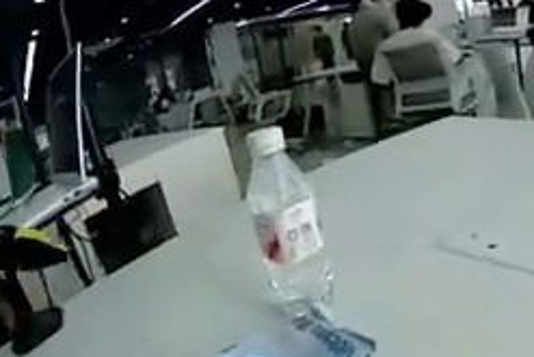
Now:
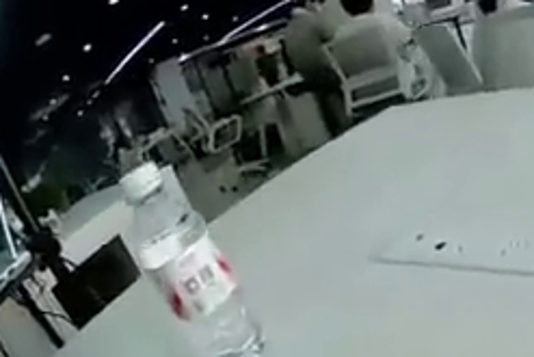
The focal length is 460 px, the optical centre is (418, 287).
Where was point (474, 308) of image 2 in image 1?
[516, 298]
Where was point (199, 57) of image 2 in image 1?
[257, 26]
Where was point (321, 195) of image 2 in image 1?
[382, 184]
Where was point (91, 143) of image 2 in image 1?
[134, 89]
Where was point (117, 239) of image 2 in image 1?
[157, 185]
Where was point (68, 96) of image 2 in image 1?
[122, 38]
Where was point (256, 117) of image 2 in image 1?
[304, 96]
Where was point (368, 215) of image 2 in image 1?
[428, 209]
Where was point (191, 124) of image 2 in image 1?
[238, 89]
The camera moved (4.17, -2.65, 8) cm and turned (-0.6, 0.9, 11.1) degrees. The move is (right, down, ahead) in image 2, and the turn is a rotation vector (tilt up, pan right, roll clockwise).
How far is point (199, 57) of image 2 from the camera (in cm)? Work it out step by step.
Match in image 1: (257, 26)
Lens distortion: too large to triangulate
Depth ~ 478.1 cm
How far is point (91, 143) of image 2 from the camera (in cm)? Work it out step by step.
Match in image 1: (134, 89)
Lens distortion: too large to triangulate
Depth ~ 422.8 cm
